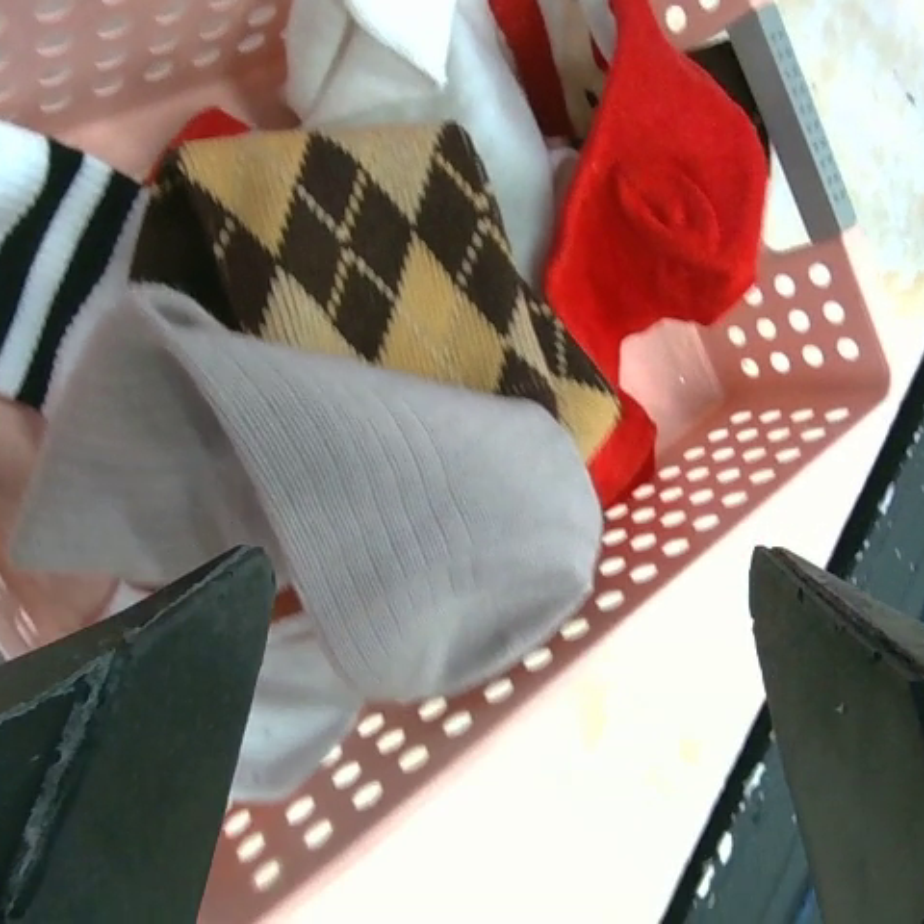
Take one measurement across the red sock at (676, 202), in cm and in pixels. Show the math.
True size ≈ 5.5 cm
Edges: (574, 179), (762, 223)
Size in pixels = √((762 - 574)² + (223 - 179)²) = 193 px
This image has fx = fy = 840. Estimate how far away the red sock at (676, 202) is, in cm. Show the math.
Depth = focal length · true size / size in pixels = 840 · 5.5 / 193 = 23.9 cm
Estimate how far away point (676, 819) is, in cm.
35.2
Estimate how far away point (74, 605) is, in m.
0.242
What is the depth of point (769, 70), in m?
0.277
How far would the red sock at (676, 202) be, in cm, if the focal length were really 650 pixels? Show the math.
Depth = focal length · true size / size in pixels = 650 · 5.5 / 193 = 18.5 cm
